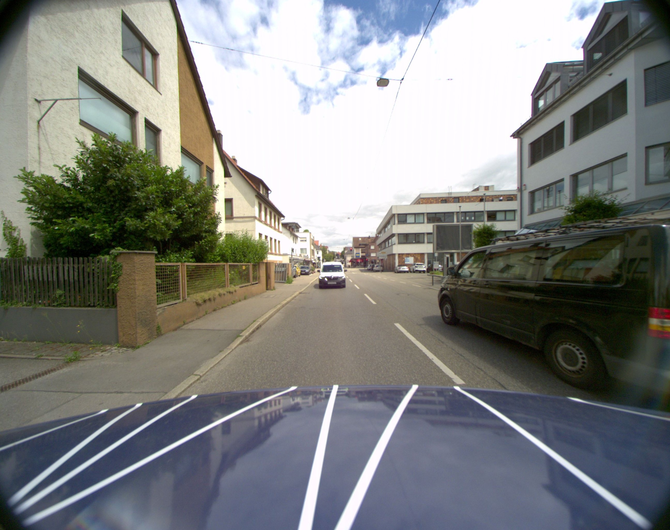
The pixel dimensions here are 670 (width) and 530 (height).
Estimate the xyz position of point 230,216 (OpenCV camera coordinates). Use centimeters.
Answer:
(-902, -435, 2014)

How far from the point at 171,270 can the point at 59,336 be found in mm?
2082

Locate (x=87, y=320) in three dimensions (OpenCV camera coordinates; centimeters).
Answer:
(-449, 95, 425)

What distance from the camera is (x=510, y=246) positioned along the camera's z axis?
13.5ft

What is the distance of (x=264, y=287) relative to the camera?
12.2 meters

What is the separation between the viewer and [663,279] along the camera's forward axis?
2.28 meters

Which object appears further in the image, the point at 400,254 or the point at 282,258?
the point at 400,254

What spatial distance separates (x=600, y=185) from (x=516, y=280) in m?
13.2

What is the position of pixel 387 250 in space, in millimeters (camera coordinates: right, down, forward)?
(11153, -3747, 51121)

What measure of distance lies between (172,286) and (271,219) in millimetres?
20276

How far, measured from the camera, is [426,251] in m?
42.4

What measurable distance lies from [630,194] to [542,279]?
12.0 meters

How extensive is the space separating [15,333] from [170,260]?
9.51 ft

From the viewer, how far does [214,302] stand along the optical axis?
23.1ft

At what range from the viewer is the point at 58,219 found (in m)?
4.78

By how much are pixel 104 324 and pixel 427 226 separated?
144ft

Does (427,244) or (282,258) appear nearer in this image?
(282,258)

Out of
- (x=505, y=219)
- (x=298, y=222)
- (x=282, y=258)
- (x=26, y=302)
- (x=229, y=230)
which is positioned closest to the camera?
(x=26, y=302)

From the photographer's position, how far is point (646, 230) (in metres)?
2.44

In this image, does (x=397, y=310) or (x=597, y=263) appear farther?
(x=397, y=310)

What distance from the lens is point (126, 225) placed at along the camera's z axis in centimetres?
493

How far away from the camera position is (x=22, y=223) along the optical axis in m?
5.08

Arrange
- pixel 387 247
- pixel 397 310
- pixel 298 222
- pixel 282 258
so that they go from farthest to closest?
pixel 298 222
pixel 387 247
pixel 282 258
pixel 397 310
